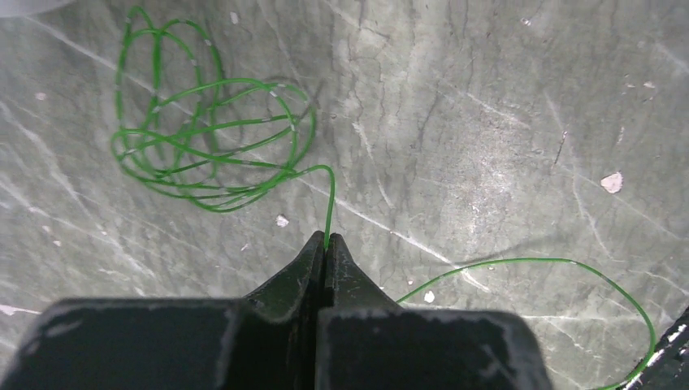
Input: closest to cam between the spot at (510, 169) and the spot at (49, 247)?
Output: spot at (510, 169)
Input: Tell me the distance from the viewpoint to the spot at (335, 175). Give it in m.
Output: 0.172
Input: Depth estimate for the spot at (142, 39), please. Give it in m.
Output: 0.152
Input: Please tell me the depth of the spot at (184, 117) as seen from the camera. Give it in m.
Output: 0.166
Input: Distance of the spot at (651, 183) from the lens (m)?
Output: 0.158
